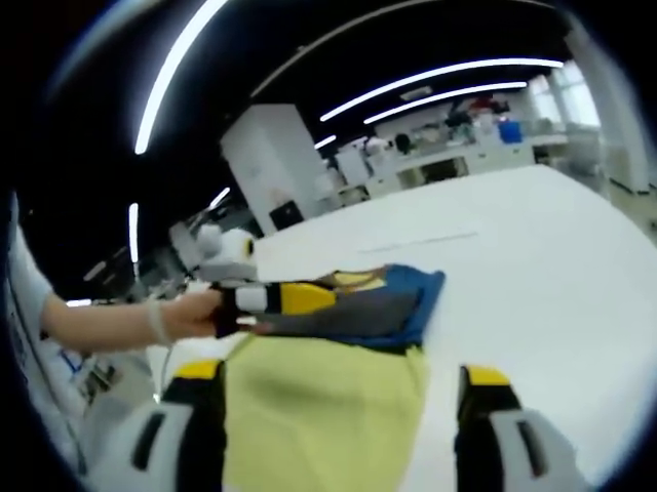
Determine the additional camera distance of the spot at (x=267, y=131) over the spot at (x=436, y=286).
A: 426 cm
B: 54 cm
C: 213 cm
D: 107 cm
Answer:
C
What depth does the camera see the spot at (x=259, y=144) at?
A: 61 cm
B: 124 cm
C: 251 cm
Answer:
C
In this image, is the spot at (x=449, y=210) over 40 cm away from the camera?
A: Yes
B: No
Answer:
A
